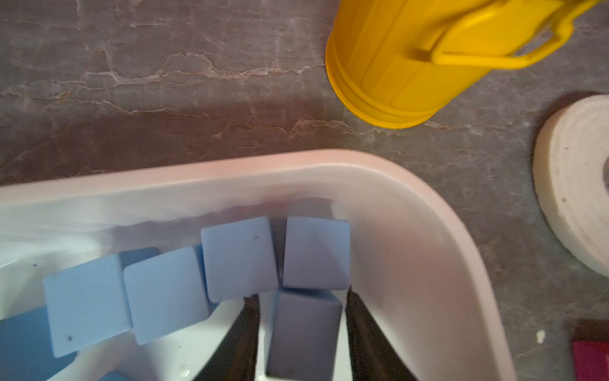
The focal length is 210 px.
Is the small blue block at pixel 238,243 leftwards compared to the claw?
yep
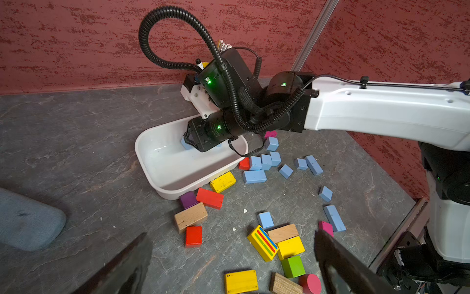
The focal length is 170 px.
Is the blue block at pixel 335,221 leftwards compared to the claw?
nope
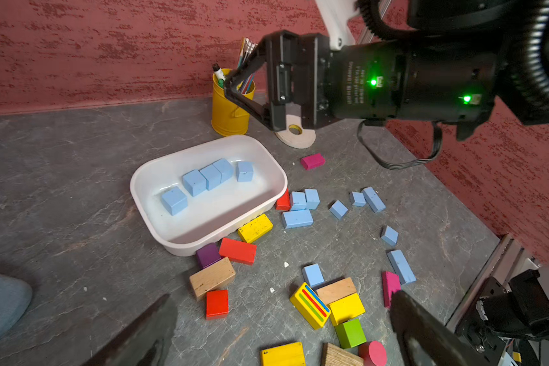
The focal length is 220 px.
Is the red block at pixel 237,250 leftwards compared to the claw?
yep
